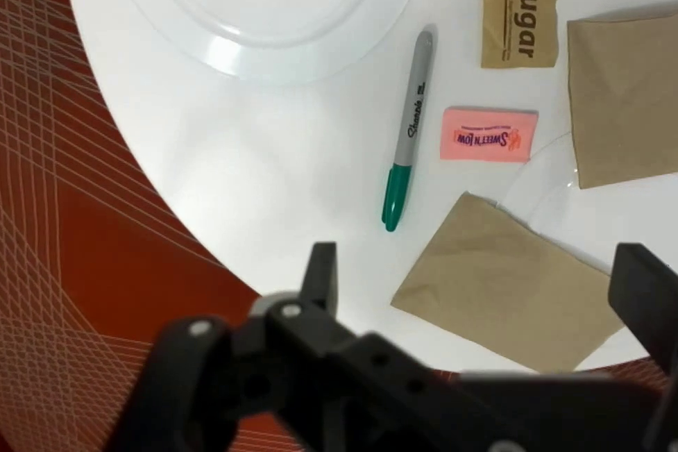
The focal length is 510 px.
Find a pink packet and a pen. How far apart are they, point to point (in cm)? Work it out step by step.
Pink packet: at (489, 134), depth ~ 34.4 cm
Pen: at (409, 129), depth ~ 33.6 cm
Offset in the image plane ~ 5.4 cm
Depth offset = 34.4 - 33.6 = 0.8 cm
Straight-line distance = sqrt(offset in the image plane**2 + depth offset**2) = sqrt(5.4**2 + 0.8**2) = 5.5 cm
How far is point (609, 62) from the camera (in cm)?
32.6
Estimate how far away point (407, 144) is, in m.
0.340
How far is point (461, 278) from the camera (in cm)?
38.5
